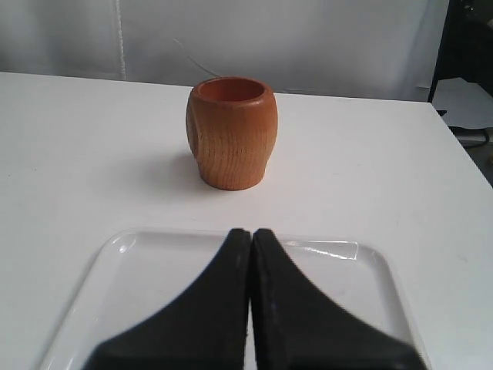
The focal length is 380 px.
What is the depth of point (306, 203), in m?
0.430
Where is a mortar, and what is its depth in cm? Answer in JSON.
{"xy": [232, 132], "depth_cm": 39.0}
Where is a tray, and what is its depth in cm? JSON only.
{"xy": [339, 269], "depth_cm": 34.9}
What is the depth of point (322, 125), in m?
0.599
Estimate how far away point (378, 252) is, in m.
0.357
